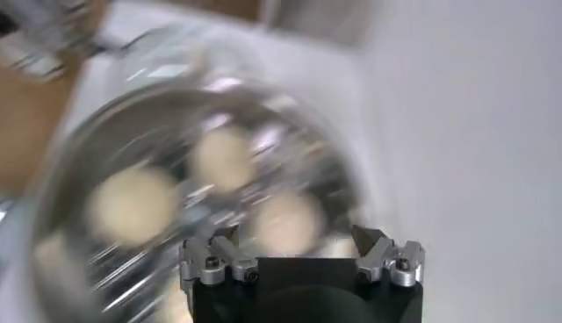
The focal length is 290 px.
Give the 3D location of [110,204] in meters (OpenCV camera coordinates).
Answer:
(-0.178, 0.043, 0.292)

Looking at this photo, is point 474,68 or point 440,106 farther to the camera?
point 440,106

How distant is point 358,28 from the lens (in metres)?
0.83

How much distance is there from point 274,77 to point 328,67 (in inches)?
5.90

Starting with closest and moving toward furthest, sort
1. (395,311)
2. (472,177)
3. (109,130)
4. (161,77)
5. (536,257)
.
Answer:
(395,311) < (109,130) < (536,257) < (472,177) < (161,77)

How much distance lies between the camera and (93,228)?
280mm

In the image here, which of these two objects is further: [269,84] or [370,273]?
[269,84]

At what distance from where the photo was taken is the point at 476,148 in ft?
1.35

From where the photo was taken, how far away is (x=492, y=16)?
41.5 cm

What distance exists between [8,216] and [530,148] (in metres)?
1.18

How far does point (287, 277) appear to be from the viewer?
0.482 feet

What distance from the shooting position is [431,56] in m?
0.53

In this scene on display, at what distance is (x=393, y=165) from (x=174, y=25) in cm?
55.6

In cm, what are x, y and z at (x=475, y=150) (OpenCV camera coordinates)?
(27.6, -1.8, 41.3)

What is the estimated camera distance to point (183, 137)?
1.132ft

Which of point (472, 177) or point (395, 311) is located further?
point (472, 177)

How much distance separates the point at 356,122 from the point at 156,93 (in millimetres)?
452

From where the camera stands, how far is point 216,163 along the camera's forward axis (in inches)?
13.48

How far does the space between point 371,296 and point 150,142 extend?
11.49 inches

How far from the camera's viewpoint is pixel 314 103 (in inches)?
24.82

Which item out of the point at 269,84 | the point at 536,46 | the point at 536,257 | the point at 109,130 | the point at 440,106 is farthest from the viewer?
the point at 269,84

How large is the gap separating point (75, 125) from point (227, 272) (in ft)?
1.55

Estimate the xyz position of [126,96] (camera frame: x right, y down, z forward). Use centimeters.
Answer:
(-15.4, -6.4, 27.9)
